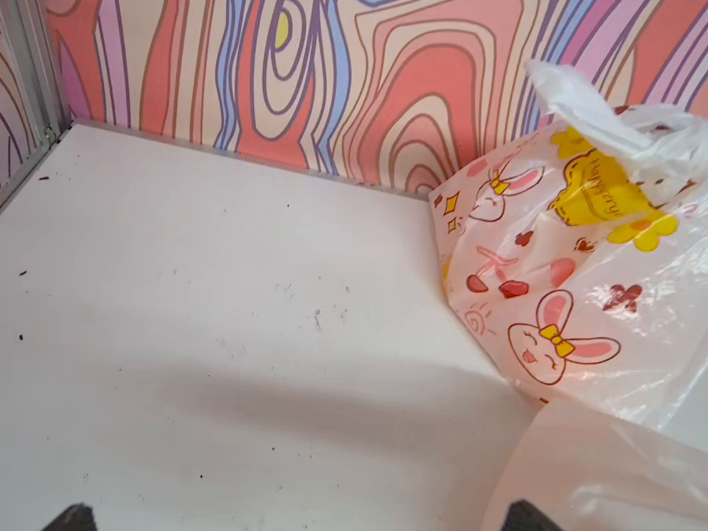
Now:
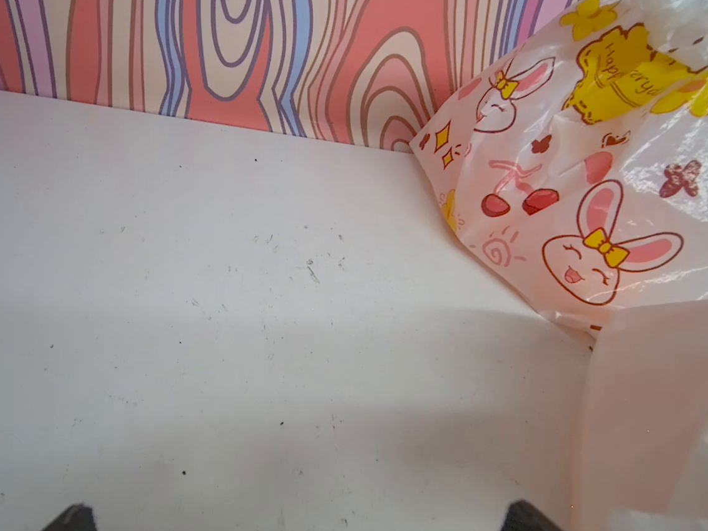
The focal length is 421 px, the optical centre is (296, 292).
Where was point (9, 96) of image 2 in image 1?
[95, 130]
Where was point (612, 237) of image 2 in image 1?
[563, 333]
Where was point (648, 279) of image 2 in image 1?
[588, 371]
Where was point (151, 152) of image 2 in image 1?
[202, 194]
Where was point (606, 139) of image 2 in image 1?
[579, 243]
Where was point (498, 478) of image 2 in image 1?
[426, 513]
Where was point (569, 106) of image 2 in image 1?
[552, 208]
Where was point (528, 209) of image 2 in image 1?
[504, 292]
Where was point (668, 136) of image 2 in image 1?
[614, 263]
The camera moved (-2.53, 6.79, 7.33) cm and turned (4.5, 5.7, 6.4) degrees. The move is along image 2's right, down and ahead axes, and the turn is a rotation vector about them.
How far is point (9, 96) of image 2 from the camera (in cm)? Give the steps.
Same point in image 1: (95, 130)
Lens distortion: small, but non-square pixels can throw off triangulation
Estimated depth ≈ 40.1 cm
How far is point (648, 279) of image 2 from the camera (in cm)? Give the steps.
Same point in image 1: (588, 371)
Lens distortion: small
With the camera's turn undone = (588, 371) rotated by (-4.5, -5.7, -6.4) degrees = (542, 370)
Parallax in x = 542 - 648 = -106 px
Pixels from centre = 542 - 296 = 246 px
Depth = (focal length · move right - pixels from centre · move ahead) / parallax = (421 · (-2.53) - 246 · 7.33) / (-106) = (-1065.13 - 1803.18) / (-106) = -2868.31 / (-106) = 27.1 cm
